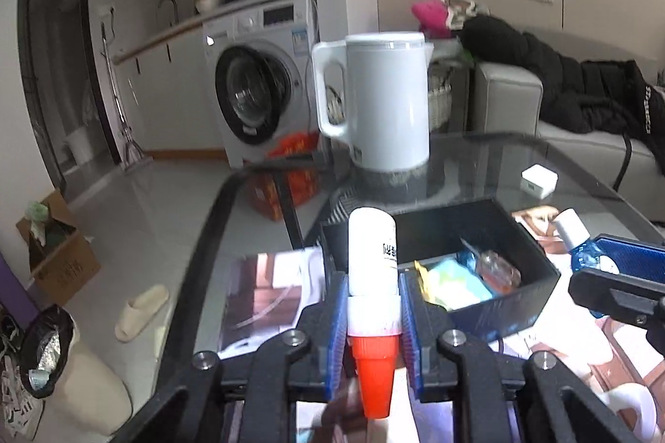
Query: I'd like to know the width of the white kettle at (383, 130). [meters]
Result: 0.182 meters
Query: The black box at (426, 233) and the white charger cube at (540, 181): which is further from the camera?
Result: the white charger cube
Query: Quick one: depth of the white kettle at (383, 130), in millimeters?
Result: 466 millimeters
